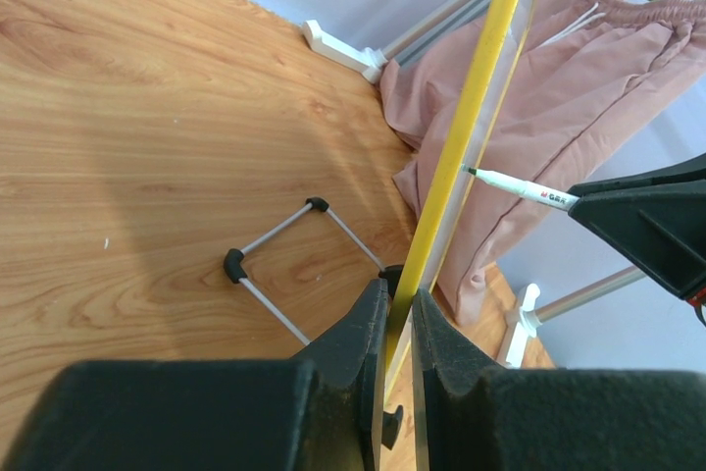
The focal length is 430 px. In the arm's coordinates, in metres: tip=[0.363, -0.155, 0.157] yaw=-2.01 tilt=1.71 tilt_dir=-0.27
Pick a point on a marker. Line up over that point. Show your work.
Marker: at (525, 188)
Where the gripper would land: (178, 428)
Gap right in the image ≈ 0.057 m
Gap up in the image ≈ 0.101 m
Image right, in the arm's axes = (cos(yaw), sin(yaw)) = (cos(-2.01), sin(-2.01)) = (-0.425, -0.905)
Image up, in the arm's axes = (-sin(yaw), cos(yaw)) = (0.905, -0.425)
Move = gap right × image right + gap up × image up = 0.057 × (-0.425, -0.905) + 0.101 × (0.905, -0.425) = (0.067, -0.095) m
Target = tip + move = (0.363, -0.155) + (0.067, -0.095) = (0.430, -0.250) m
Distance to move = √(0.067² + (-0.095)²) = 0.116 m
Lined up to begin with (within 0.02 m)? 0.116 ≥ 0.02, so no
